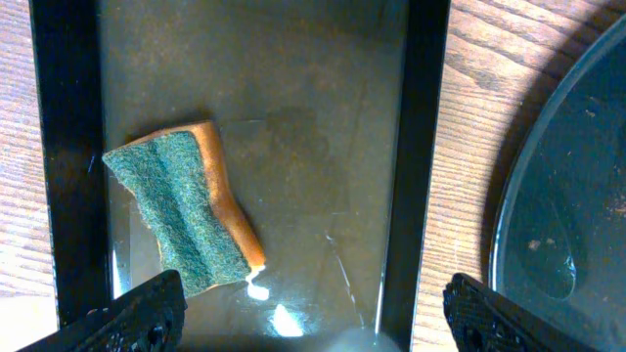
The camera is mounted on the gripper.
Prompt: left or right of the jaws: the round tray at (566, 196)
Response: right

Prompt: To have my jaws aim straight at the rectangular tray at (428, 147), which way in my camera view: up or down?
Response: up

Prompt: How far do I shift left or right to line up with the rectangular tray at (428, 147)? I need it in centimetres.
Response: right 6.0 cm

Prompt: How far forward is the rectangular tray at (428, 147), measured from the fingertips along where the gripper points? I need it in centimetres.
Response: around 8.5 cm

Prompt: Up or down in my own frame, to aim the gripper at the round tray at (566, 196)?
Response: down

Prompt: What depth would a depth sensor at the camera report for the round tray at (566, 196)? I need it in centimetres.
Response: around 21.1 cm

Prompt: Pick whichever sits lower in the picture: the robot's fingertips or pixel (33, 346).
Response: pixel (33, 346)

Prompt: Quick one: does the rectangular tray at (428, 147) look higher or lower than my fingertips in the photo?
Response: higher

